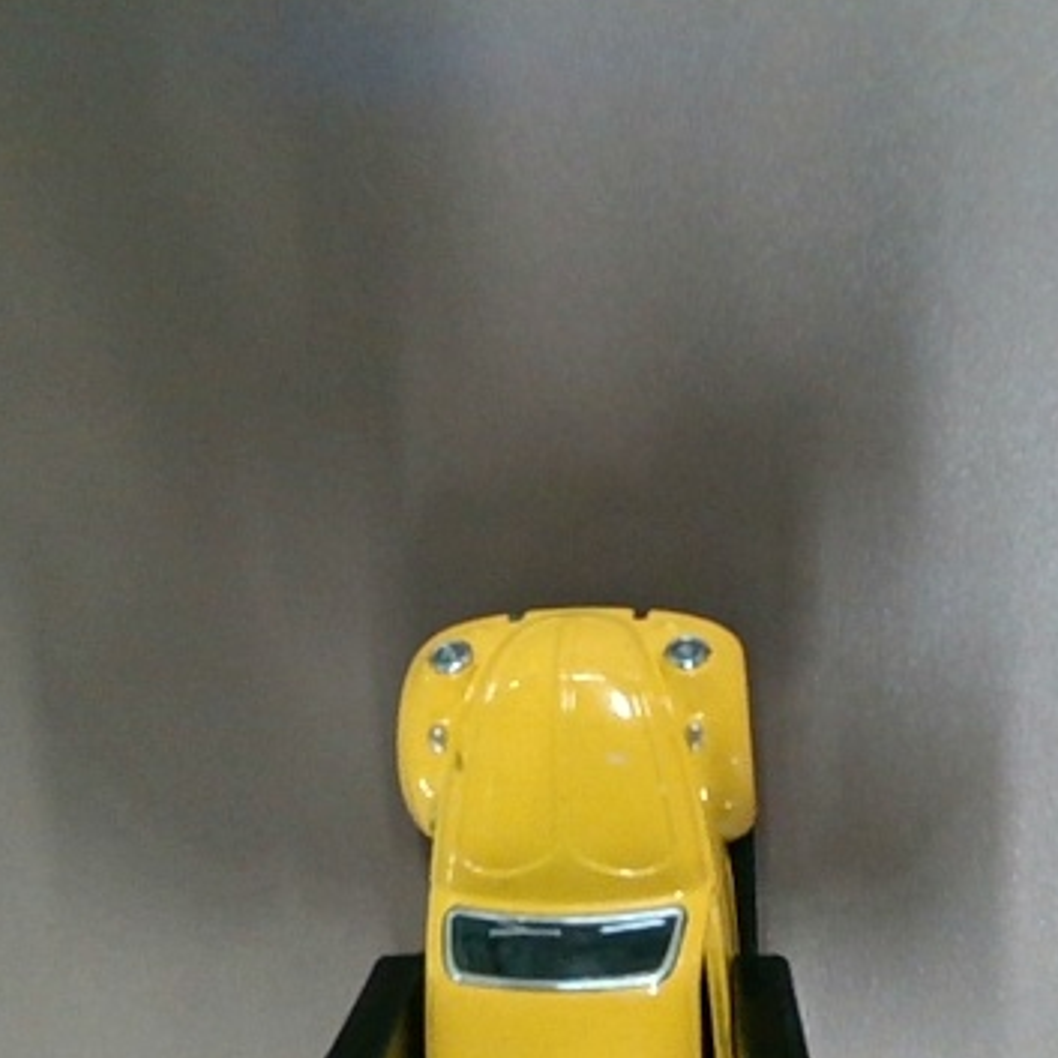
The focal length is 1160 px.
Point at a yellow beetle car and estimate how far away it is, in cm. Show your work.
Position in the image: (576, 741)
Edges: (427, 956), (732, 956)
Size in the image = 732 - 427 = 305 px
Real size ~ 3.6 cm
Depth = focal length * real size / size in the image = 1160 * 3.6 / 305 = 13.7 cm
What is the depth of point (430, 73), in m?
0.154
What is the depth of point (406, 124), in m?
0.155
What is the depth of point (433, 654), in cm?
14.8
